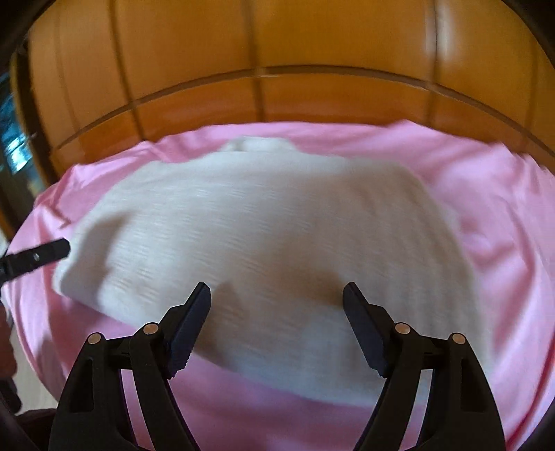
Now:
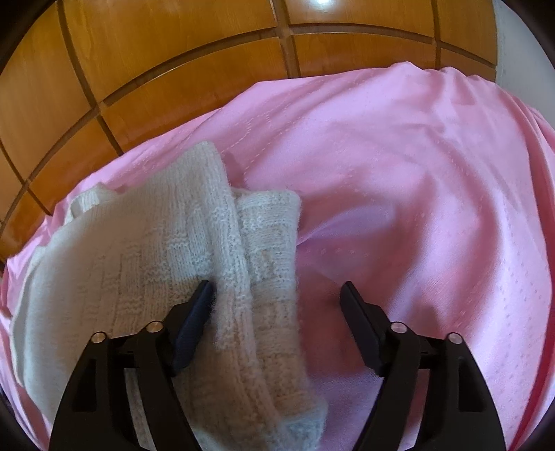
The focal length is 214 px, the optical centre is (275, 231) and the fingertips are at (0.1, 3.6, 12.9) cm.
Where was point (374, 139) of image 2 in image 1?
[480, 199]
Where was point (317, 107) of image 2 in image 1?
[452, 161]
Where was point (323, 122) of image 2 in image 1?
[455, 175]
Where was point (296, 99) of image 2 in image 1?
[436, 147]
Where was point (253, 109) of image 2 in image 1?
[408, 142]
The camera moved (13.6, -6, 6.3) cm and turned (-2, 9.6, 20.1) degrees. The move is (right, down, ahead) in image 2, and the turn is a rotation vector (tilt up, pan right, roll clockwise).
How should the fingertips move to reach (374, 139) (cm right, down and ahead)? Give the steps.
Same point in image 1: (480, 199)
Lens distortion: too large to triangulate
Estimated depth ≈ 18.7 cm
Right of the camera ≈ 10.2 cm
Down from the camera ≈ -9.5 cm
Offset = (right, down, depth) - fingertips = (10.2, -9.5, 18.7) - (0.1, 3.6, 12.9) = (10.1, -13.1, 5.8) cm
Between the fingers? no
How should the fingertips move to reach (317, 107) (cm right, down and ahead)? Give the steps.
Same point in image 1: (452, 161)
Lens distortion: too large to triangulate
Estimated depth ≈ 21.5 cm
Right of the camera ≈ 4.9 cm
Down from the camera ≈ -14.5 cm
Offset = (right, down, depth) - fingertips = (4.9, -14.5, 21.5) - (0.1, 3.6, 12.9) = (4.8, -18.1, 8.6) cm
Between the fingers? no
